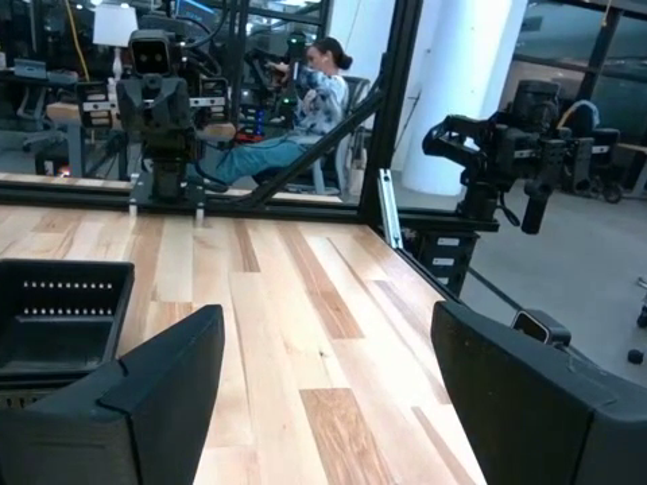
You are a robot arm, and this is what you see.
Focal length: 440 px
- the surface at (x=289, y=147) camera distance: 97.1 in
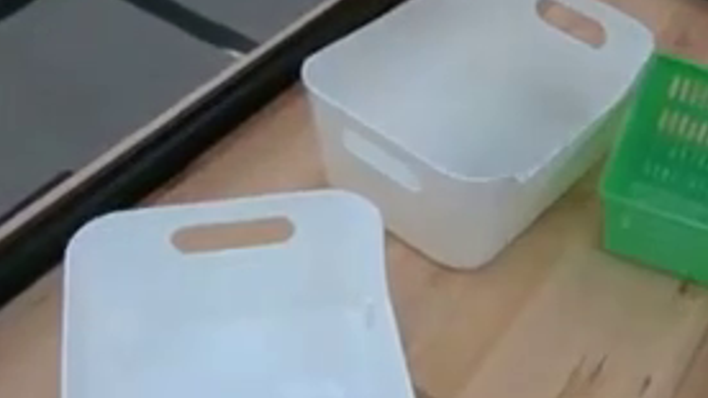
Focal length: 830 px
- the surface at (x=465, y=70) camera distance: 22.7 in
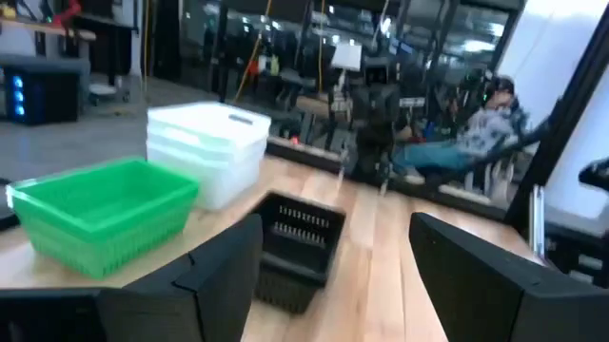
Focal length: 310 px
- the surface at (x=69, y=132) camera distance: 107.7 in
